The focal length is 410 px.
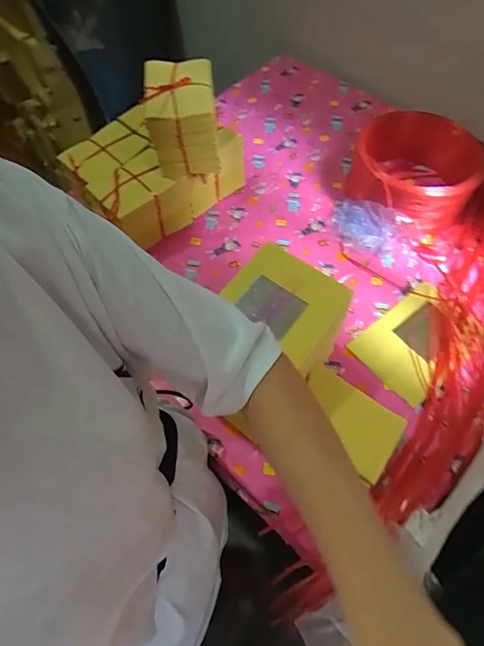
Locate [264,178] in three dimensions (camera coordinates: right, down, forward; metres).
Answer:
(0.056, -0.357, 1.004)

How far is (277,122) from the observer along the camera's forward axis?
1.10m

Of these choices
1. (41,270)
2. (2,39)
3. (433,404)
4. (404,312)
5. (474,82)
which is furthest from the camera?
(2,39)

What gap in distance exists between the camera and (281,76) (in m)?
1.17

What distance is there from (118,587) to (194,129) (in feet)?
2.37

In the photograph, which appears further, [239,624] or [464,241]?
[239,624]

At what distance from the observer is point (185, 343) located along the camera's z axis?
294 millimetres

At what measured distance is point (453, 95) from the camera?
3.515 feet

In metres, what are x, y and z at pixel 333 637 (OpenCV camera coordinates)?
(0.112, 0.385, 0.497)

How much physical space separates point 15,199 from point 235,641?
4.037ft

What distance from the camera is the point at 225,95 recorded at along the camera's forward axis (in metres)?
1.12

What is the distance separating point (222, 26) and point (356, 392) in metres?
1.22

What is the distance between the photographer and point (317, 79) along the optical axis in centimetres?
114.7

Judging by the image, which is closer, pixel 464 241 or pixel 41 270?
pixel 41 270

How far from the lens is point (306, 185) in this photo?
972 mm

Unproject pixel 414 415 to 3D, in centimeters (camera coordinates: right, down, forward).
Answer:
(29.1, 15.6, 68.5)

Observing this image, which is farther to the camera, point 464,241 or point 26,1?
point 26,1

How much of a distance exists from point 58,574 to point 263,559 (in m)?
1.21

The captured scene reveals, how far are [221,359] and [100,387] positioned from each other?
0.09 meters

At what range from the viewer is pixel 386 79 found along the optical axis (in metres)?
1.06

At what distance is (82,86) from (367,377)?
1.43m

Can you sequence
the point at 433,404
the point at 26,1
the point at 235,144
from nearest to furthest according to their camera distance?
the point at 433,404 < the point at 235,144 < the point at 26,1

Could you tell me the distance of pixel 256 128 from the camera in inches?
43.47
